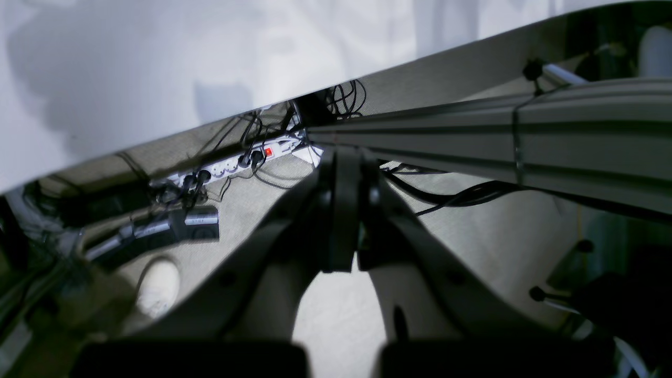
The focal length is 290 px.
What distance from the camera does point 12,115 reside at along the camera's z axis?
19.9cm

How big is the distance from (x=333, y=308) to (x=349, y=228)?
1105mm

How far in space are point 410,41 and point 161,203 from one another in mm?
812

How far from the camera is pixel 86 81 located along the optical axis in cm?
20.6

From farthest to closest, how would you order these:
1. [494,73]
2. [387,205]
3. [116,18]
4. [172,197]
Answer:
[494,73], [172,197], [116,18], [387,205]

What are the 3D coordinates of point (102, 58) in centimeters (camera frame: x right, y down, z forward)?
(-17.4, -9.8, 20.5)

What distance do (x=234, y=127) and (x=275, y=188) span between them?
9.07 inches

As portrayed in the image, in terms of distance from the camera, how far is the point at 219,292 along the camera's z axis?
6.1cm

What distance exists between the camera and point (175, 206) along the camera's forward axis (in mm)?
840

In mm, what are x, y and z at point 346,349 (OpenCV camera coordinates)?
(21, 642, 1160)

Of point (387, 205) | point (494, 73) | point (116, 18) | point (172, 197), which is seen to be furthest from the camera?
point (494, 73)

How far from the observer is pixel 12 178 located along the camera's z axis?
20.7cm

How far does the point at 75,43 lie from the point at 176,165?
2.407ft

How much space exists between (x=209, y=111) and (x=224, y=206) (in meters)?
0.736

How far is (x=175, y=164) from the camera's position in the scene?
2.820 feet

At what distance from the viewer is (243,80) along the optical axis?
0.794 ft

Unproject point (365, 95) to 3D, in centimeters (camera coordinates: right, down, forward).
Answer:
(8.4, -34.7, 102.4)

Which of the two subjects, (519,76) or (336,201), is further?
(519,76)

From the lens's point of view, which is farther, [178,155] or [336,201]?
[178,155]

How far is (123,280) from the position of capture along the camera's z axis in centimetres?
85.2

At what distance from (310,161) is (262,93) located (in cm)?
68.5

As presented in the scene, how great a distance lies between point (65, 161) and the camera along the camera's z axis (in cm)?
21.7
